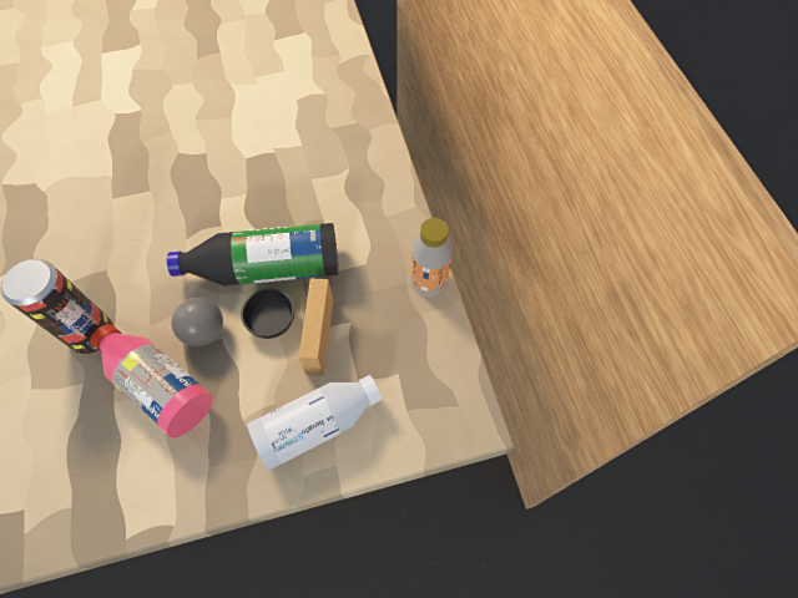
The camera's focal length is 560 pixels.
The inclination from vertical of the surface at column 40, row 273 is 90 degrees.
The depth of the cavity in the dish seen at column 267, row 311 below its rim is 0.019 metres.
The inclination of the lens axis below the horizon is 62 degrees.
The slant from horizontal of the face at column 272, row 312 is 0 degrees.
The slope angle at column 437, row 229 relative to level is 0 degrees.
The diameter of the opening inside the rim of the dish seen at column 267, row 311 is 0.058 metres.
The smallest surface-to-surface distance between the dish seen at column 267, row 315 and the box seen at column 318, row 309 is 0.020 metres.
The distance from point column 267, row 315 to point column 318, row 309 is 0.086 metres.
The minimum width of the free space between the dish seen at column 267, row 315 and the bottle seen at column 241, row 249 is 0.010 metres.
